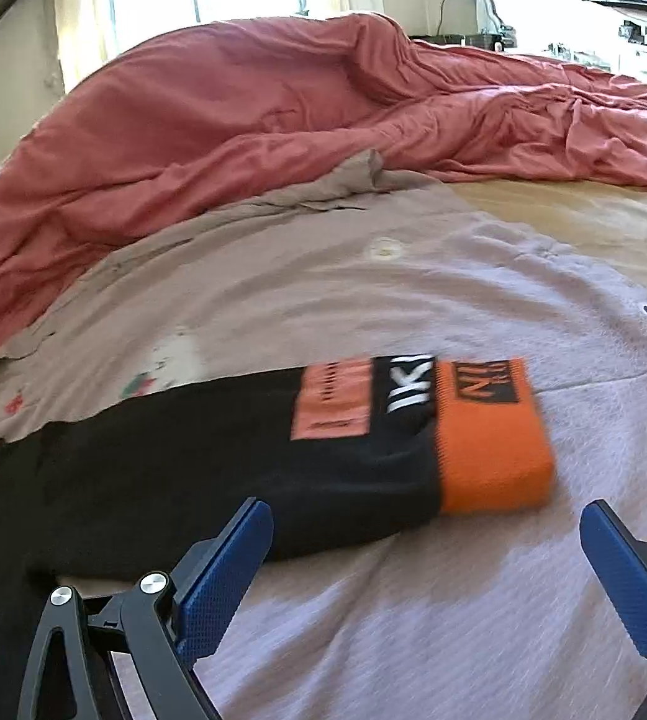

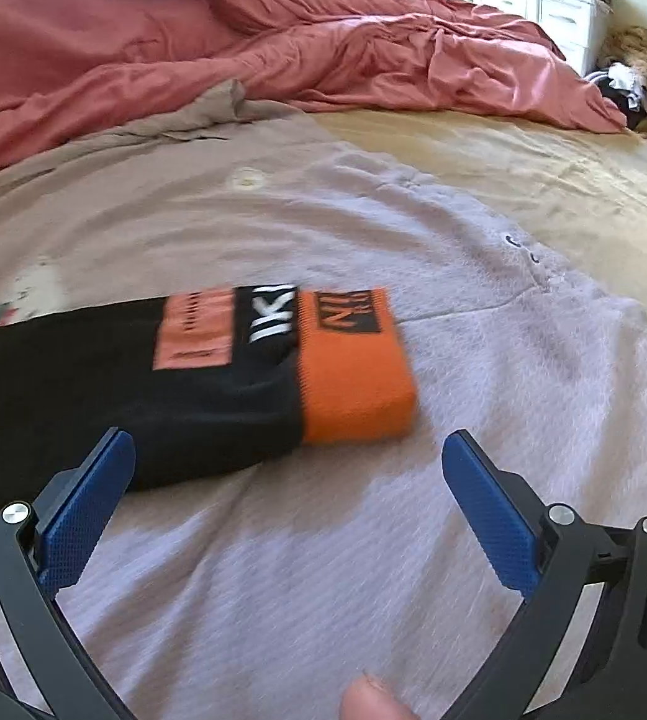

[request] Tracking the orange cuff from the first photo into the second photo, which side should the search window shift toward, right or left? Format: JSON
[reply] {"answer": "left"}
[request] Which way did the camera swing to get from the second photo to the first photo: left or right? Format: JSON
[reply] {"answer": "left"}
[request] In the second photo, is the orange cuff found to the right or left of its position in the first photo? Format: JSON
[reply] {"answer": "left"}
